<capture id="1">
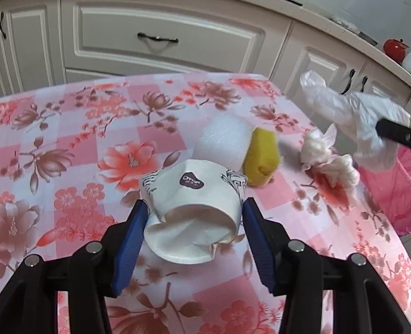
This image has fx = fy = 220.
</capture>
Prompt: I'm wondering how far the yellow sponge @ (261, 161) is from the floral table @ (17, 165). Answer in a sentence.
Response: The yellow sponge @ (261, 161) lies at a distance from the floral table @ (17, 165) of about 0.300 metres.

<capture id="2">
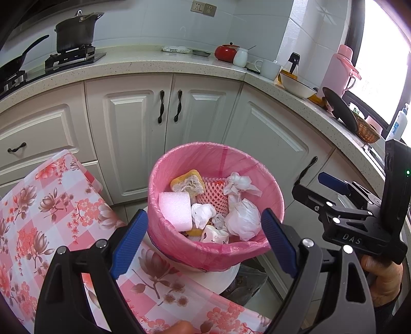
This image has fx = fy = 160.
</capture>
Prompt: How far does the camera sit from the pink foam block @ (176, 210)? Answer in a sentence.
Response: The pink foam block @ (176, 210) lies at roughly 0.292 metres from the camera.

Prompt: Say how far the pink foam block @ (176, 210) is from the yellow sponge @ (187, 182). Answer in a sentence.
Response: The real-world distance between the pink foam block @ (176, 210) and the yellow sponge @ (187, 182) is approximately 0.064 metres.

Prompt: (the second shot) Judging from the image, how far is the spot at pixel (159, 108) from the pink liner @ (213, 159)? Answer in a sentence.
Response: As the crow flies, the spot at pixel (159, 108) to the pink liner @ (213, 159) is 0.310 metres.

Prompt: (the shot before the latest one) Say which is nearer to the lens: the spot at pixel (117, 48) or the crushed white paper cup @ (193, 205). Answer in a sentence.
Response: Depth-wise, of the spot at pixel (117, 48) and the crushed white paper cup @ (193, 205), the nearer is the crushed white paper cup @ (193, 205).

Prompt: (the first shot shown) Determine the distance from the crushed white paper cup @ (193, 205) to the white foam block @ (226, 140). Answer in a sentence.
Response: The white foam block @ (226, 140) lies at a distance from the crushed white paper cup @ (193, 205) of about 0.130 metres.

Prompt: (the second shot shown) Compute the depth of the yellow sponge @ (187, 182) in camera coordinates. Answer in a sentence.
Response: Measured from the camera, the yellow sponge @ (187, 182) is 0.324 metres away.

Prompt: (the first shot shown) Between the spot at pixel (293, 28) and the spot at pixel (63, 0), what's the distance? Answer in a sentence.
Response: Going straight from the spot at pixel (293, 28) to the spot at pixel (63, 0) covers 0.735 metres.

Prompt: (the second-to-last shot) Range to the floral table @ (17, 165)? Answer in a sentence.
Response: The distance between the lens and the floral table @ (17, 165) is 0.205 metres.

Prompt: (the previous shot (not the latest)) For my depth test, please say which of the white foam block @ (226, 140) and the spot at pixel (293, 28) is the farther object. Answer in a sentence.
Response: Depth comparison of the white foam block @ (226, 140) and the spot at pixel (293, 28): the farther is the spot at pixel (293, 28).

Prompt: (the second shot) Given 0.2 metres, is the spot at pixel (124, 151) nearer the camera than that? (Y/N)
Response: N.

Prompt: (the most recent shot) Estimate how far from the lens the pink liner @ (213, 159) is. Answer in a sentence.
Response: The depth at the pink liner @ (213, 159) is 0.362 metres.

